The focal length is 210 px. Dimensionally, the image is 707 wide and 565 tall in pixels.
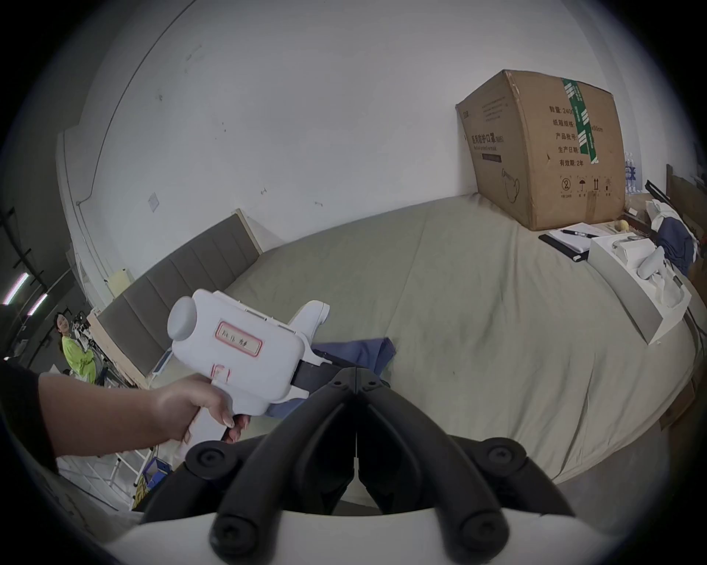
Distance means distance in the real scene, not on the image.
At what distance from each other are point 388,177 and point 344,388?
117.1cm

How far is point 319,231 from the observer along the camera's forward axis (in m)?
1.326

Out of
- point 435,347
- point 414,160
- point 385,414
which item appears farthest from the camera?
point 414,160

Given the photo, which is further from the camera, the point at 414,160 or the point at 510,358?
the point at 414,160

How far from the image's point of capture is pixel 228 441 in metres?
0.141

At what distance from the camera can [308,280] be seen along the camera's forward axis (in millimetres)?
726

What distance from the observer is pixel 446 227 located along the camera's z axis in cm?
69.8

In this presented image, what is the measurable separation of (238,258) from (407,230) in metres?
1.075

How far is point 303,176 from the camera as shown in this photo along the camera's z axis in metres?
1.132

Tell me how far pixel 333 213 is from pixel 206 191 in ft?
3.517

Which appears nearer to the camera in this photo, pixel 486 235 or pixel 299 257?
pixel 486 235

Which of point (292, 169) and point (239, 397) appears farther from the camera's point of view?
point (292, 169)

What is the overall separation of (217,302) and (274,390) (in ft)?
0.276

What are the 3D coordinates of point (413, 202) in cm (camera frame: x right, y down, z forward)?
(34.2, -45.9, 110.8)

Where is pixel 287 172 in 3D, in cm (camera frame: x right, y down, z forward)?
(-40.6, -67.8, 112.9)

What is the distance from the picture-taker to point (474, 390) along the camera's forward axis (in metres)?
0.236

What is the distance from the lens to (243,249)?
1.305 m

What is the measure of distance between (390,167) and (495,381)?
1.102m

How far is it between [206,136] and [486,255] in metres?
1.807

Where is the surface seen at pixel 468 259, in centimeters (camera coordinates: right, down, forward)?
(29.9, -6.1, 49.0)

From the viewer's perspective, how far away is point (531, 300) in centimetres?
30.5

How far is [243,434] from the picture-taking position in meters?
0.285

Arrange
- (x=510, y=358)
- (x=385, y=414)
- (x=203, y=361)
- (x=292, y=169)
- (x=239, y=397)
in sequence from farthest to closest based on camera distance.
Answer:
(x=292, y=169) > (x=510, y=358) > (x=239, y=397) > (x=203, y=361) > (x=385, y=414)
